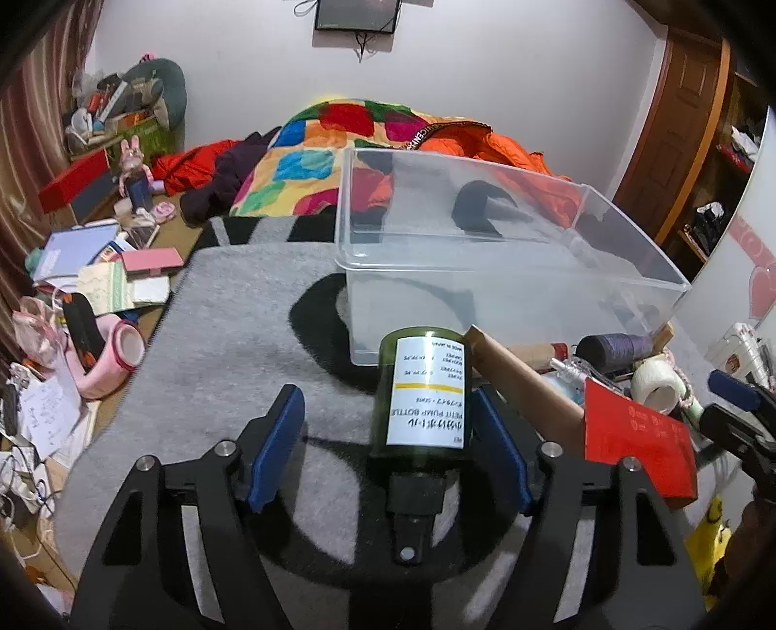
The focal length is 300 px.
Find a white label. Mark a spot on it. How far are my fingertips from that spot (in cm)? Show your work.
Where the fingertips would meet: at (387, 390), depth ≈ 13.1 cm
White label: at (427, 397), depth ≈ 10.2 cm
Ahead = object depth − fingertip depth = 10.2 − 13.1 = -2.9 cm
Right of the fingertips ≈ 1.4 cm
Down from the fingertips ≈ -0.5 cm
Total distance = √(ahead² + right² + down²) = √((-2.9)² + 1.4² + (-0.5)²) = 3.3 cm
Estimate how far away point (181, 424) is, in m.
0.118
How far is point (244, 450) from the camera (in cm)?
7.2
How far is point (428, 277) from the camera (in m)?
0.116
